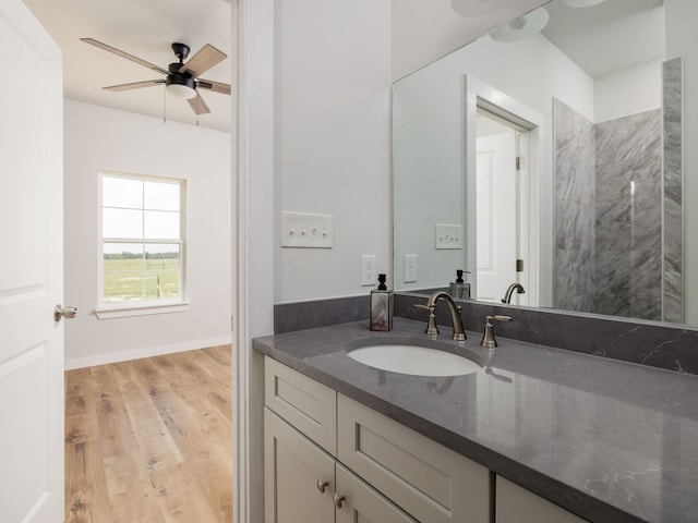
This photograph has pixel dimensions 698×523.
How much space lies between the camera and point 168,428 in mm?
2340

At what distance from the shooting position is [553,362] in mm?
917

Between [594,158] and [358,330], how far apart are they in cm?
88

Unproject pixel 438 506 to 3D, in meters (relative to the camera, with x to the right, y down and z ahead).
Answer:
(0.15, 0.40, 0.61)

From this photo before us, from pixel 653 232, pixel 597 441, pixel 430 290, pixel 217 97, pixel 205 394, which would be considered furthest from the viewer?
pixel 217 97

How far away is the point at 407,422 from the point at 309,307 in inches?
28.5

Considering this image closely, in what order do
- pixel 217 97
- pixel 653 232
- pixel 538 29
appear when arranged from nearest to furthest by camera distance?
pixel 653 232 → pixel 538 29 → pixel 217 97

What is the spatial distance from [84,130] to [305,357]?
3844 millimetres

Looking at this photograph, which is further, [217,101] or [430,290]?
[217,101]

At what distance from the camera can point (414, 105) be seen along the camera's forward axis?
5.08 feet

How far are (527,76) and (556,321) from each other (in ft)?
2.56

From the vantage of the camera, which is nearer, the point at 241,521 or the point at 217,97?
the point at 241,521

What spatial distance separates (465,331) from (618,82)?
81 centimetres

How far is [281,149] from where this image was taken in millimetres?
1263

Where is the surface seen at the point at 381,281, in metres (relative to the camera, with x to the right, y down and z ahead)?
(0.12, 0.07, 1.34)

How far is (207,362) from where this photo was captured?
3.76 metres

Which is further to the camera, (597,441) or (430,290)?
(430,290)

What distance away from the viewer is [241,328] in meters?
1.19

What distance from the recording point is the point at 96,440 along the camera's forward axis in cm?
218

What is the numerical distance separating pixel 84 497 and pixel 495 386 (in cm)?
195

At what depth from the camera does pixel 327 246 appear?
54.3 inches

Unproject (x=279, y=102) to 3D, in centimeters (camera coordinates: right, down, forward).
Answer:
(-24, -54, 126)

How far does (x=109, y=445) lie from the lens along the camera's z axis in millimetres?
2131
